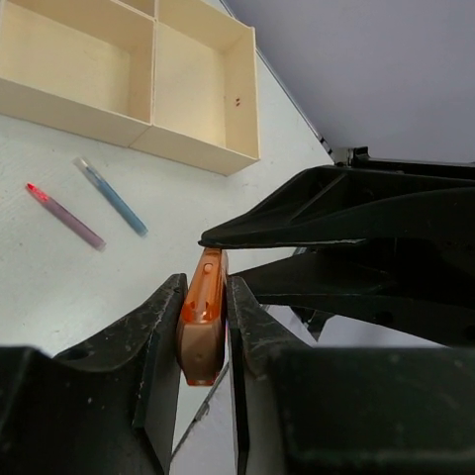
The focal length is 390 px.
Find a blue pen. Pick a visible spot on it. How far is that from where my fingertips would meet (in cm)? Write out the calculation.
Where the fingertips would meet: pixel (206, 284), depth ≈ 14.9 cm
Blue pen: pixel (94, 177), depth ≈ 46.7 cm
Ahead = object depth - fingertip depth = 46.7 - 14.9 = 31.8 cm
Right of the fingertips ≈ -14.6 cm
Down from the fingertips ≈ -9.3 cm
Straight-line distance = √(ahead² + right² + down²) = √(31.8² + (-14.6)² + (-9.3)²) = 36.2 cm
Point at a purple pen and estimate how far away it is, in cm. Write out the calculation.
Pixel: (46, 200)
Edges: (26, 185), (103, 247)
Span in the image = √((103 - 26)² + (247 - 185)²) = 99 px
Actual span ≈ 10.7 cm
Depth = focal length × actual span / span in the image = 390 × 10.7 / 99 = 42.2 cm
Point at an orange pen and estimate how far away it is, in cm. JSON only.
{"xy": [202, 322], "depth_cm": 11.1}
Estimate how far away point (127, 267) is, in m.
0.474
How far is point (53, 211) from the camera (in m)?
0.430
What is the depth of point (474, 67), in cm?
61.3
